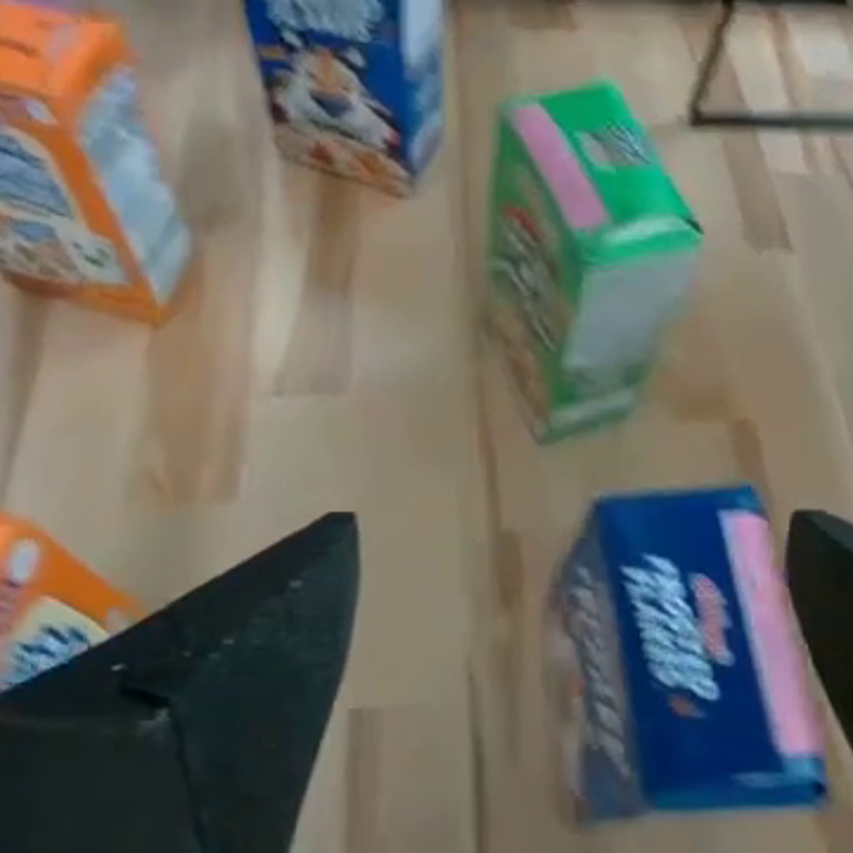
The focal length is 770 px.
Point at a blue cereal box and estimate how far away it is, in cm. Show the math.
Position in the image: (678, 671)
Edges: (669, 493), (693, 810)
Size in pixels = √((693 - 669)² + (810 - 493)²) = 318 px
Actual size ≈ 6.9 cm
Depth = focal length · actual size / size in pixels = 770 · 6.9 / 318 = 16.7 cm
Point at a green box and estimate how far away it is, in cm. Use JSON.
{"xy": [595, 238], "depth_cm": 22.4}
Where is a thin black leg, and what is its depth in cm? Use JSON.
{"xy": [794, 119], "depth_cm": 44.2}
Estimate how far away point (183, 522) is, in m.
0.30
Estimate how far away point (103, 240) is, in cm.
29.3
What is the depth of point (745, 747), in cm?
15.9
